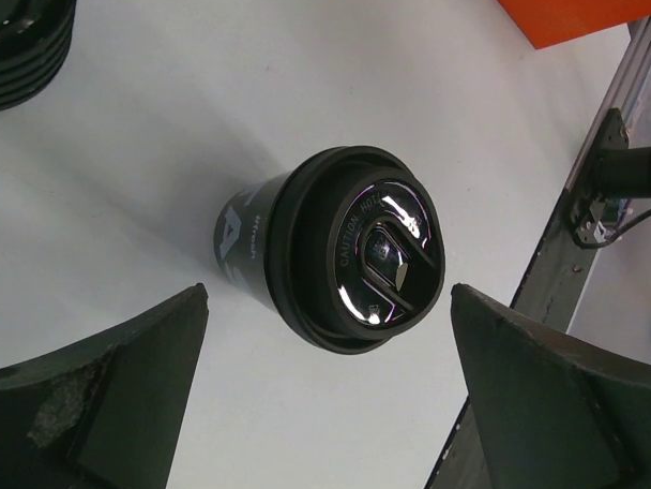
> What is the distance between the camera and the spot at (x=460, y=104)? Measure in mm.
~374 mm
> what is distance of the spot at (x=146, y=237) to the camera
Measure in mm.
~224 mm
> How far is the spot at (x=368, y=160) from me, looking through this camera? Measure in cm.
~17.7 cm
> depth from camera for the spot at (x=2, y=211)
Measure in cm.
~18.8 cm
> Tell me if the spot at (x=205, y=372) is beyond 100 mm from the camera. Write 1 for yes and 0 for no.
1
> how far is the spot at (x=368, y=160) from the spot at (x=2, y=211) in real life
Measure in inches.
~6.5 in
